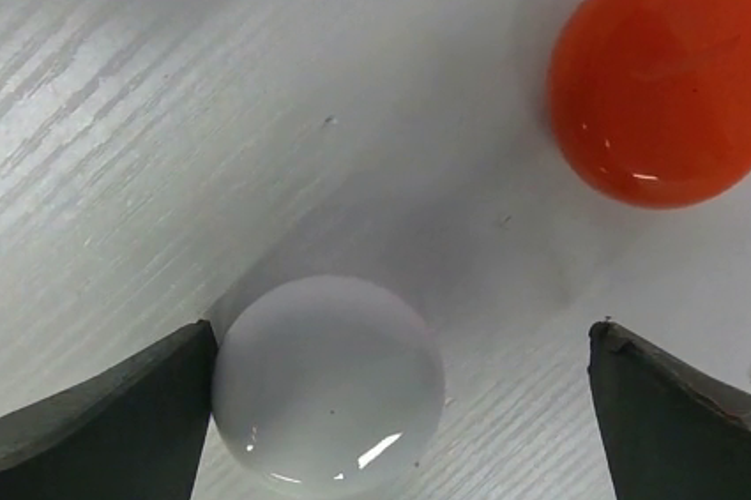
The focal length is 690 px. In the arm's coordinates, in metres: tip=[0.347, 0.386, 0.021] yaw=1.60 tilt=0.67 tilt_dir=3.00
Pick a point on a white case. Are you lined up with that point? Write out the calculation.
White case: pixel (327, 384)
Going straight down, the gripper lands at: (401, 336)
Gap right in the image ≈ -0.016 m
Gap up in the image ≈ -0.009 m
Image right, in the arm's axes = (cos(yaw), sin(yaw)) = (cos(1.60), sin(1.60)) = (-0.029, 1.000)
Image up, in the arm's axes = (-sin(yaw), cos(yaw)) = (-1.000, -0.029)
Move = gap right * image right + gap up * image up = -0.016 * (-0.029, 1.000) + (-0.009) * (-1.000, -0.029) = (0.009, -0.016) m
New position = tip + move = (0.347, 0.386) + (0.009, -0.016) = (0.356, 0.370) m
Distance to move = sqrt(0.009^2 + (-0.016)^2) = 0.018 m
Lined up (within 0.02 m)? 0.018 < 0.02, so yes
